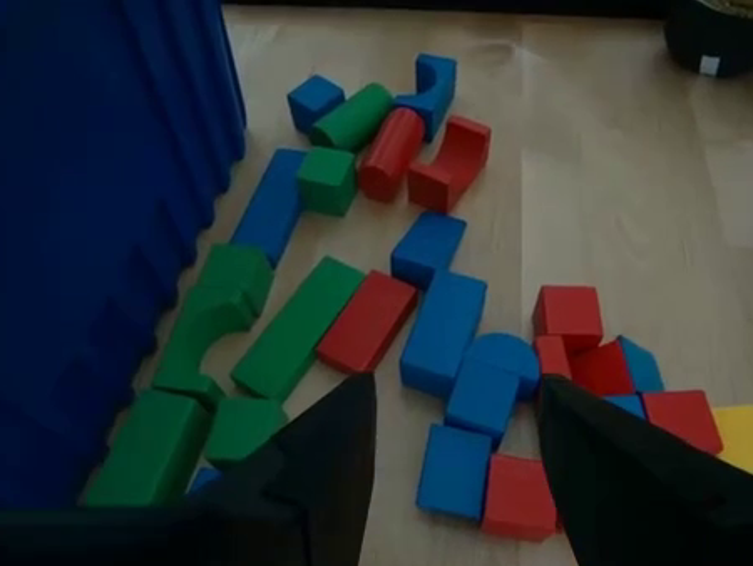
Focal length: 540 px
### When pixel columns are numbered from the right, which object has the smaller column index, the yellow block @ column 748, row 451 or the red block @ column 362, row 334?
the yellow block

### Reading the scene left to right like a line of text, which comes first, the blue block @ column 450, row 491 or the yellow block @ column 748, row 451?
the blue block

